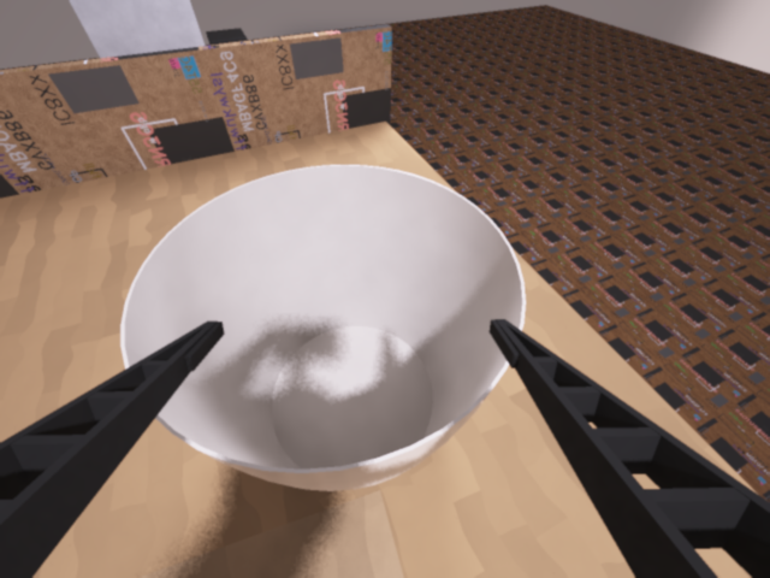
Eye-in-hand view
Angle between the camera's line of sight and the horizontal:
50 degrees
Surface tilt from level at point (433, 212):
86 degrees
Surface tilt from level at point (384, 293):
77 degrees
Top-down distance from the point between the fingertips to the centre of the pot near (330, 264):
3in
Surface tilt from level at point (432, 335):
77 degrees
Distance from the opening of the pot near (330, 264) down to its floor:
8in
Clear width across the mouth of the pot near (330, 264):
9in
